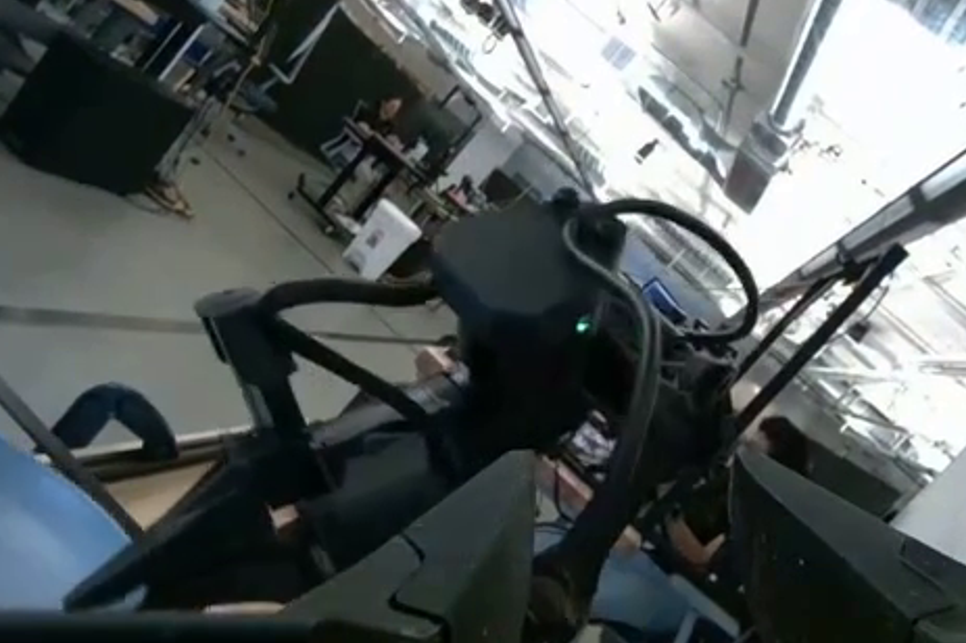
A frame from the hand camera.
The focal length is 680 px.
**Question:** how much do i slide the jaws over and up or down so they're lined up on the blue plate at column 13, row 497
Give it in mm. Answer in a sentence.
**Answer:** To face the blue plate head-on, the hand should translate 254mm left and 96mm down.

**Question:** How far in front of the end effector tip, along its axis, is the blue plate (mm)? Answer in a sentence.
**Answer:** To be level with the blue plate, the gripper must still advance 152mm.

